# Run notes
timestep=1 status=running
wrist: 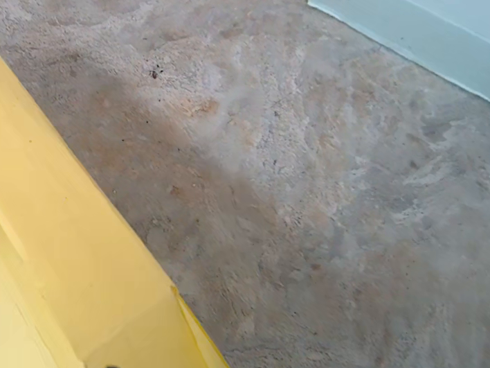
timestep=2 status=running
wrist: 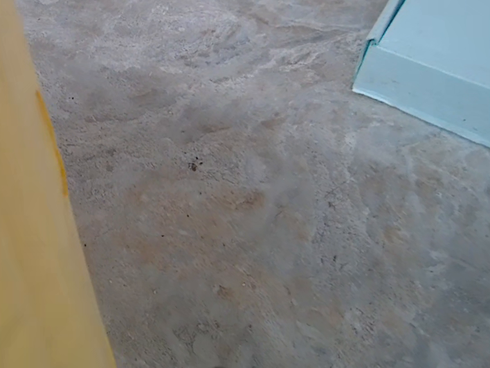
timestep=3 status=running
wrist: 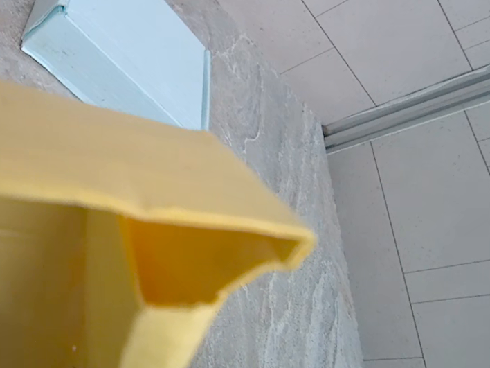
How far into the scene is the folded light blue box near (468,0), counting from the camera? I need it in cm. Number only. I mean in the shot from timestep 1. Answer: 35.4
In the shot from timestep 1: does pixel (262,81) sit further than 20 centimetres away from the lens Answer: Yes.
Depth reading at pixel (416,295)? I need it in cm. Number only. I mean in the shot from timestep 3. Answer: 71.7
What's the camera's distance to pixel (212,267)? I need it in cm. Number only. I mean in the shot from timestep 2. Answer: 30.6
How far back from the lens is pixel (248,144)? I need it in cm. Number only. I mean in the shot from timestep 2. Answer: 35.3
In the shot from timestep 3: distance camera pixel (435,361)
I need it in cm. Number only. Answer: 67.7
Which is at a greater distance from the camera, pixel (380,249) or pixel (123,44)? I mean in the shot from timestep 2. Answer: pixel (123,44)
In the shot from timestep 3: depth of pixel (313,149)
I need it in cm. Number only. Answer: 73.4
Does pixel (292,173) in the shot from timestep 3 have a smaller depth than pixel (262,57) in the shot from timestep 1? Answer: No.
